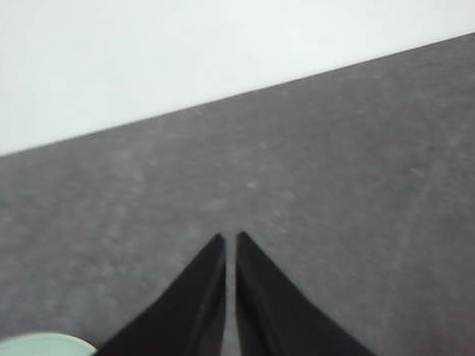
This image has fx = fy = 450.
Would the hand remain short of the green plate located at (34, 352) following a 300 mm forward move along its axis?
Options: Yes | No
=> No
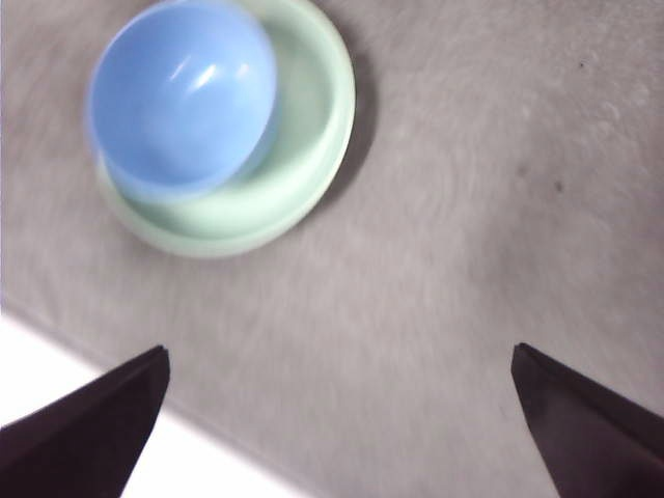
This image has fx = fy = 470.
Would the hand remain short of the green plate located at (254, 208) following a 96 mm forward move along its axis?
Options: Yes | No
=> Yes
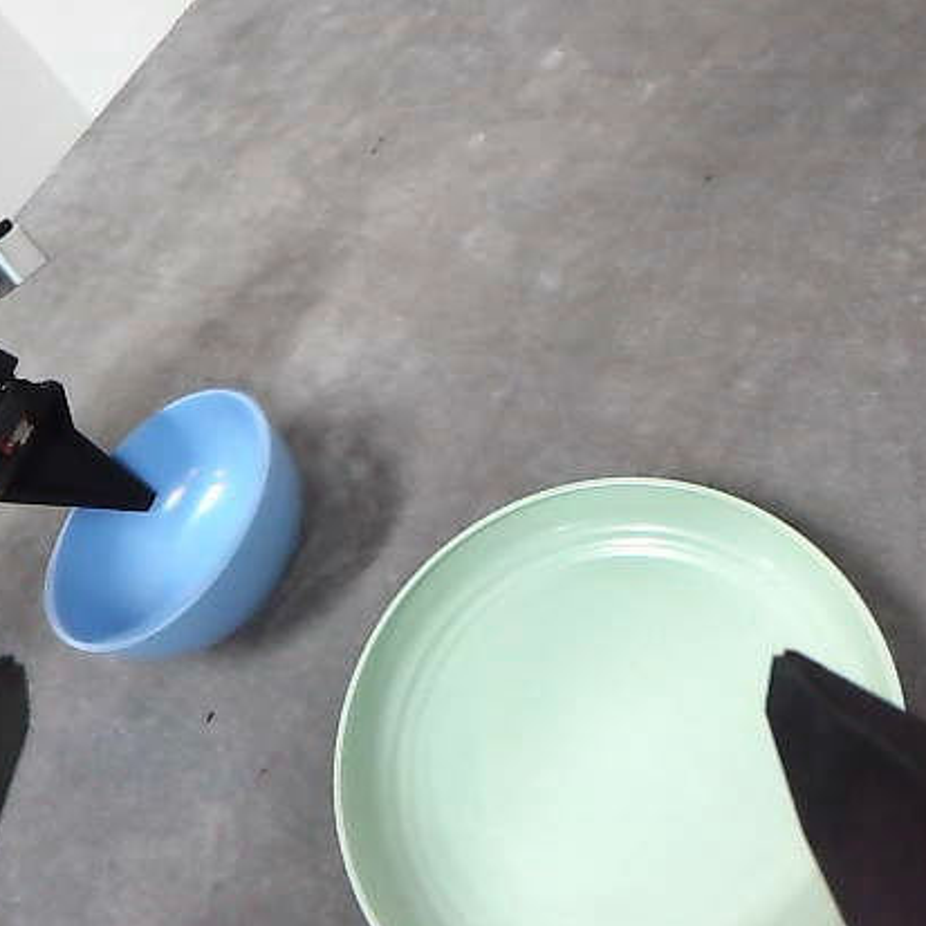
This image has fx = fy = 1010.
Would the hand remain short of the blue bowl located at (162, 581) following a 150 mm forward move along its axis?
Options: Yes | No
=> Yes
